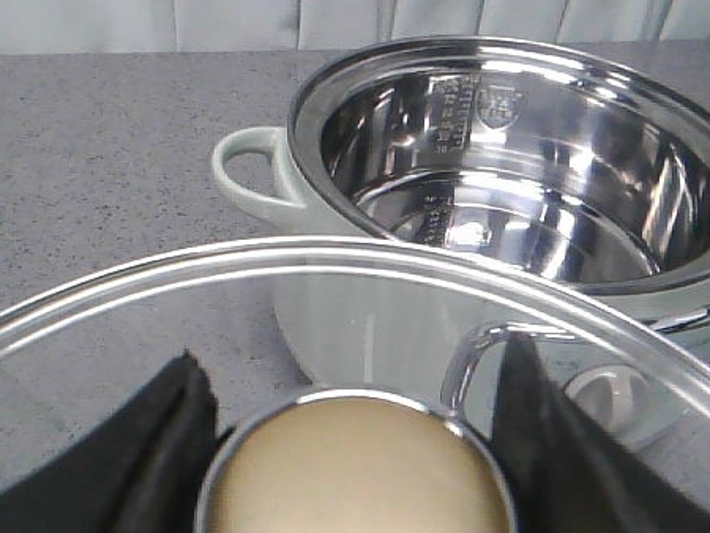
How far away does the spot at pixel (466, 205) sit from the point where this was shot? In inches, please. The camera is 19.1 in from the spot at pixel (466, 205).
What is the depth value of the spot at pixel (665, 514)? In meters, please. 0.079 m from the camera.
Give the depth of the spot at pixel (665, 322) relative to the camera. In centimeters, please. About 31.0 cm from the camera.
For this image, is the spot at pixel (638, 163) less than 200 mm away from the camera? no
